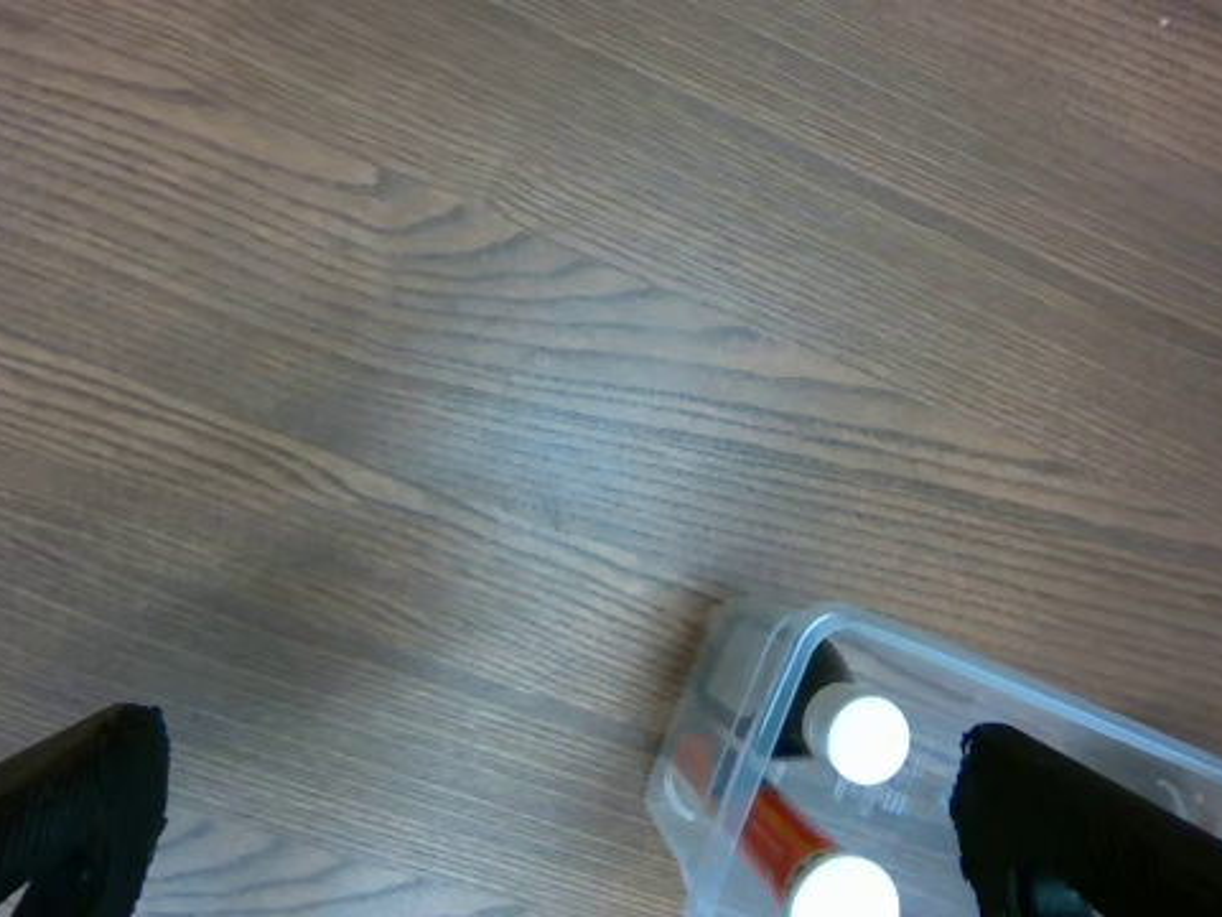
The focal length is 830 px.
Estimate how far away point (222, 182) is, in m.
0.34
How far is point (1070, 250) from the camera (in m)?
0.42
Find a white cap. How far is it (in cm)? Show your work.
Location: (856, 729)
Endpoints: (807, 708), (905, 757)
Span in the image = √((905 - 807)² + (757 - 708)²) = 110 px
Actual span ≈ 3.5 cm
Distance = focal length × actual span / span in the image = 830 × 3.5 / 110 = 26.4 cm
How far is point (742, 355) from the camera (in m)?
0.39
